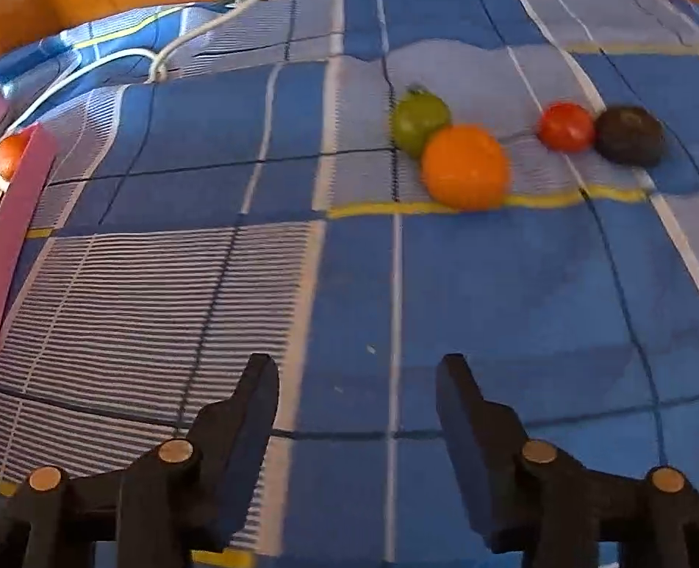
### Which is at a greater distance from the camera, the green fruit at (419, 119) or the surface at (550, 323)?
That's the green fruit at (419, 119).

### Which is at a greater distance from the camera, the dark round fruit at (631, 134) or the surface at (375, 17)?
That's the surface at (375, 17).

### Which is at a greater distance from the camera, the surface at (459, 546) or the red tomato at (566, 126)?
That's the red tomato at (566, 126).

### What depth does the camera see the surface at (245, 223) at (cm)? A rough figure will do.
I'd estimate 22 cm.

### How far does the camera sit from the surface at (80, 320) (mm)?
195 mm.

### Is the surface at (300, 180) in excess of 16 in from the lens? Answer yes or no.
no

